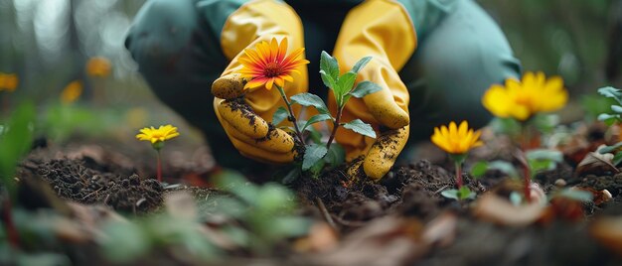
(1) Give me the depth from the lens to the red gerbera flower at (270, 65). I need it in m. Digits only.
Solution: 0.955
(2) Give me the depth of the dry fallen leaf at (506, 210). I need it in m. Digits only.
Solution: 0.757
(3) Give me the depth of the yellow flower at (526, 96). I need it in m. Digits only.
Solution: 0.823
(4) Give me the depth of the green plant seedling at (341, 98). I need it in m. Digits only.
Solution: 0.988
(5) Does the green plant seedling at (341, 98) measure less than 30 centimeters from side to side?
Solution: Yes
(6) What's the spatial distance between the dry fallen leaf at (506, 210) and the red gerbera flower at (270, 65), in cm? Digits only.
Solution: 32.7
